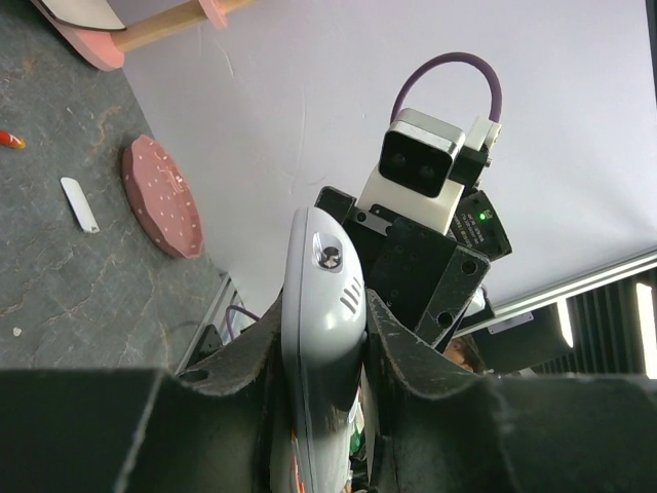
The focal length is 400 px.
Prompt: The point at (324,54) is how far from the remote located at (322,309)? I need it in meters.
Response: about 0.724 m

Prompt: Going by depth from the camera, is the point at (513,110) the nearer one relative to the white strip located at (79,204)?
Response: nope

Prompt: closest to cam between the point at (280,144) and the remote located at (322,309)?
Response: the remote located at (322,309)

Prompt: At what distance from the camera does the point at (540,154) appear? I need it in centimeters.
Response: about 79.8 cm

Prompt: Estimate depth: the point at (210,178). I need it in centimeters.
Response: about 76.6 cm

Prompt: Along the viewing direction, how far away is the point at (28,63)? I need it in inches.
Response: about 16.4 in

